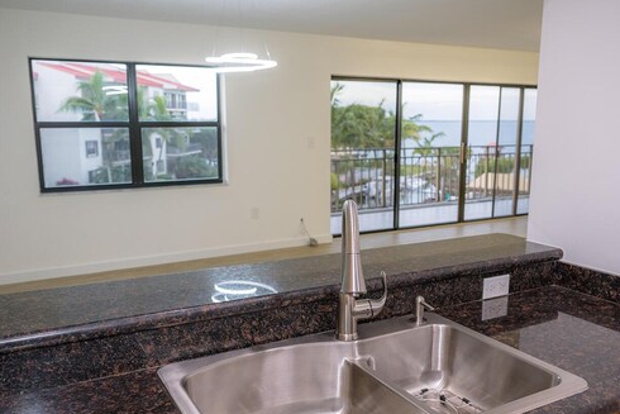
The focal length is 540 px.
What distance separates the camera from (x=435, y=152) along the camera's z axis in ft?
24.8

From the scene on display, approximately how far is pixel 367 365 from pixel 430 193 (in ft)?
21.4

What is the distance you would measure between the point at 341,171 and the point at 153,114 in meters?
2.47

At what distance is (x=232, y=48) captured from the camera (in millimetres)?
5821

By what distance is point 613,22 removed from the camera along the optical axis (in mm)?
1645

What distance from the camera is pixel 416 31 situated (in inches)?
234

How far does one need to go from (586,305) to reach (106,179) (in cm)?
480

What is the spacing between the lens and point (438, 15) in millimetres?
5101

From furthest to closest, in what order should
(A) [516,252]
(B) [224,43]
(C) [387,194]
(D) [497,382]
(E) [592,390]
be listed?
(C) [387,194]
(B) [224,43]
(A) [516,252]
(D) [497,382]
(E) [592,390]

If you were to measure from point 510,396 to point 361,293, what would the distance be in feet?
1.47

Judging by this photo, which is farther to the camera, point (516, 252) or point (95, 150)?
point (95, 150)

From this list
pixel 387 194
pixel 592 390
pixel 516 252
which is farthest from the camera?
pixel 387 194

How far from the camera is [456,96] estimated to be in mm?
7501

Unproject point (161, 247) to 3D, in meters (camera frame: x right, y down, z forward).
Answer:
(-1.56, 0.43, 5.65)

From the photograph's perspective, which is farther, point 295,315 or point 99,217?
point 99,217

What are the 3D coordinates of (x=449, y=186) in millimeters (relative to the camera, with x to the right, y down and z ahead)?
(2029, -292, 7746)

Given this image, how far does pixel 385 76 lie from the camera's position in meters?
6.78

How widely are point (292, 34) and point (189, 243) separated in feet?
8.51

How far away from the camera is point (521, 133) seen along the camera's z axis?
322 inches

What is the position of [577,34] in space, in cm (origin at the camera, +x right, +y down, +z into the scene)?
(88, -56, 175)

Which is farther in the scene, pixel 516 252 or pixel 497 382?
pixel 516 252

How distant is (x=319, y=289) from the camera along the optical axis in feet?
4.64

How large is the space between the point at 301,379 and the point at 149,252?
4569 millimetres
